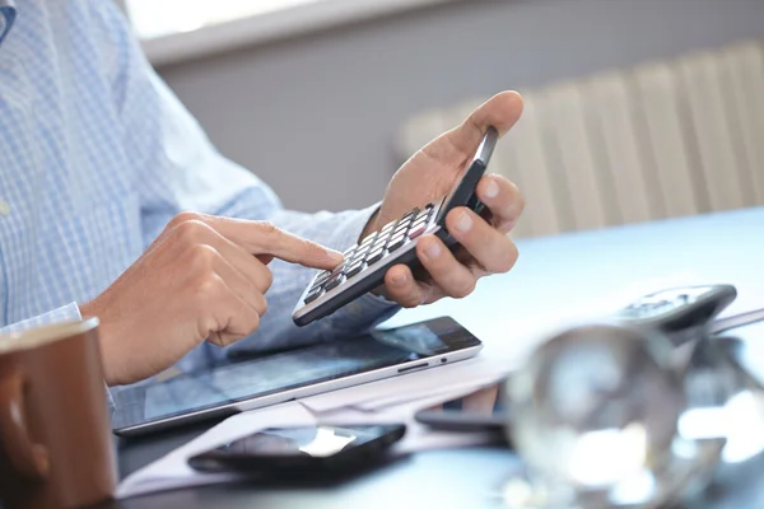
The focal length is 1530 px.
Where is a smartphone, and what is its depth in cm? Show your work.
Position in the image: (303, 449)
Edges: (189, 462), (403, 434)
Span in the image = sqrt((403 - 189)^2 + (462 - 434)^2) = 216 px
Physical span ≈ 10.8 cm
Depth = focal length * physical span / span in the image = 1530 * 10.8 / 216 = 76.5 cm
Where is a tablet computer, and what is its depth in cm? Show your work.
Position in the image: (290, 376)
Edges: (112, 416), (471, 335)
Span in the image = sqrt((471 - 112)^2 + (416 - 335)^2) = 368 px
Physical span ≈ 22.7 cm
Depth = focal length * physical span / span in the image = 1530 * 22.7 / 368 = 94.4 cm
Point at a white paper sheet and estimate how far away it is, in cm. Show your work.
Position in the image: (293, 414)
Edges: (121, 482), (484, 383)
Span in the image = sqrt((484 - 121)^2 + (482 - 383)^2) = 376 px
Physical span ≈ 20.0 cm
Depth = focal length * physical span / span in the image = 1530 * 20.0 / 376 = 81.4 cm
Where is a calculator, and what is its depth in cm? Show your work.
Position in the image: (391, 244)
Edges: (294, 321), (495, 143)
Span in the image = sqrt((495 - 294)^2 + (321 - 143)^2) = 268 px
Physical span ≈ 16.5 cm
Depth = focal length * physical span / span in the image = 1530 * 16.5 / 268 = 94.2 cm
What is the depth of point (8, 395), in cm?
73.7
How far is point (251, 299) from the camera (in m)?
0.94
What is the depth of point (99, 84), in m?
1.33
